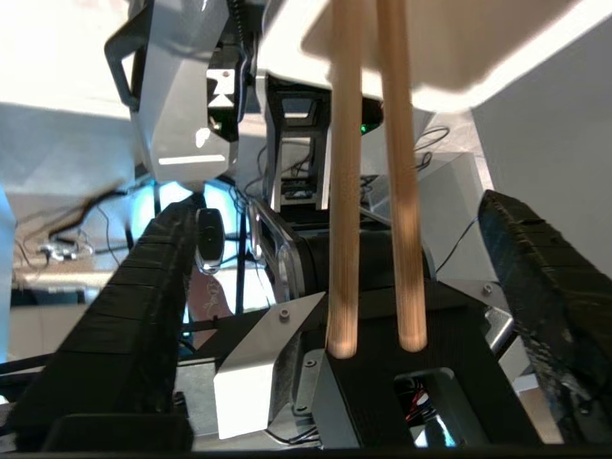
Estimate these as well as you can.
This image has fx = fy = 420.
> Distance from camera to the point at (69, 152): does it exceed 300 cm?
No.
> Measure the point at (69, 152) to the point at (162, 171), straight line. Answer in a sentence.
They're about 48.5 cm apart.
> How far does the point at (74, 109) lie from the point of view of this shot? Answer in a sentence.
It's 95.7 cm away.
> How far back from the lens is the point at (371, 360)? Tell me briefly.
About 35.9 cm from the camera.
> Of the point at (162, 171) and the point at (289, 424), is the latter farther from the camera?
No.
